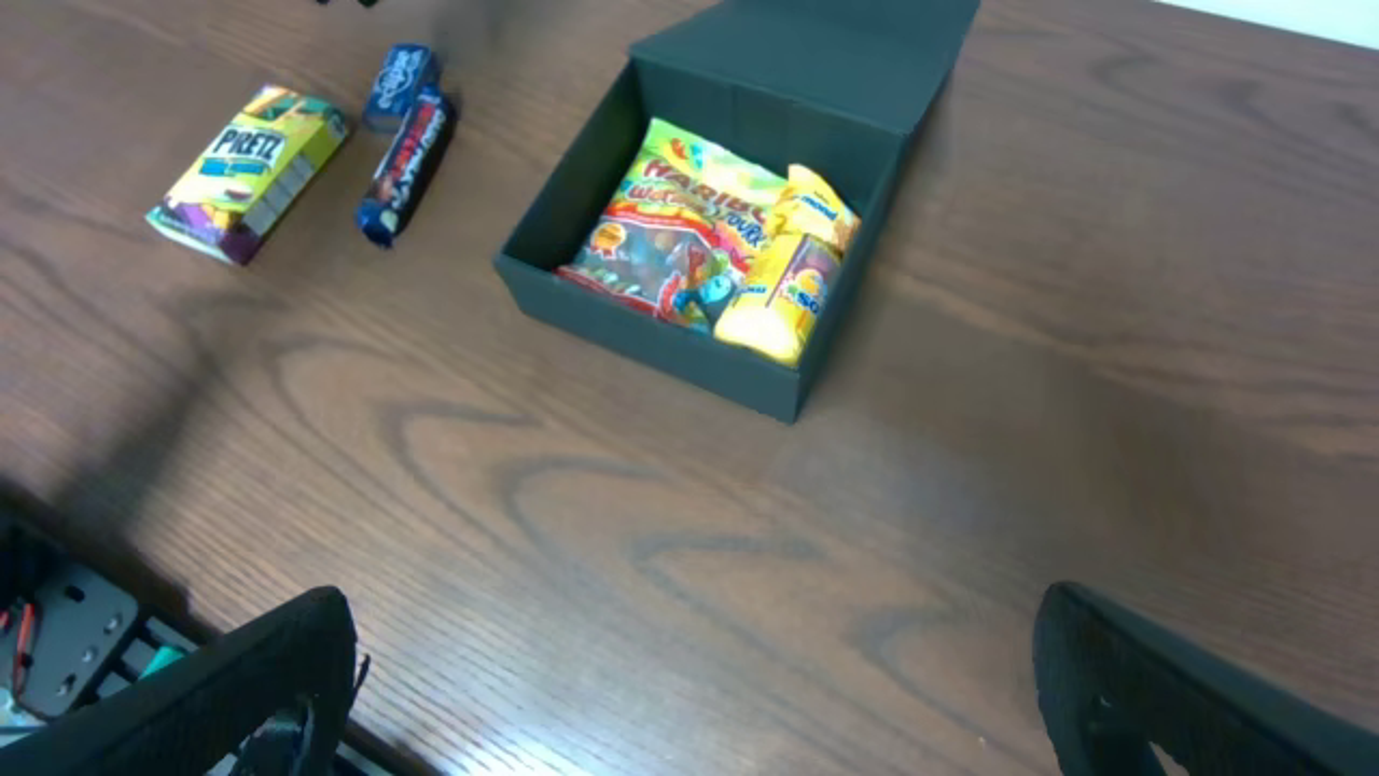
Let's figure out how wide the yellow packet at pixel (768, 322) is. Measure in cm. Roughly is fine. About 5 cm, judging by the image.
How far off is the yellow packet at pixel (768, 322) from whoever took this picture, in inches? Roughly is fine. About 16 in from the camera.
